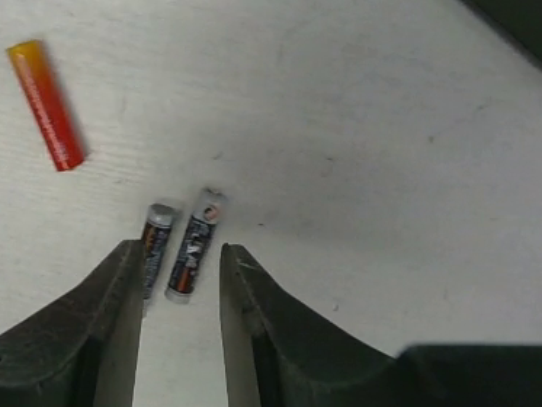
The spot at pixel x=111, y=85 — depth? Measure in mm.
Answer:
It's 181 millimeters away.
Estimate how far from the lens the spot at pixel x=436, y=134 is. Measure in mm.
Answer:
That's 196 millimeters.
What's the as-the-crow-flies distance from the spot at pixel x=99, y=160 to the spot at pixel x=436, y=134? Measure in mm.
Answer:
I'd say 113 millimeters.
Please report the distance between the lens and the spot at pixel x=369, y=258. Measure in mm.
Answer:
Around 210 millimeters.
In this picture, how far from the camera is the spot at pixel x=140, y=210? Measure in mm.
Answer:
The spot at pixel x=140, y=210 sits about 198 millimeters away.
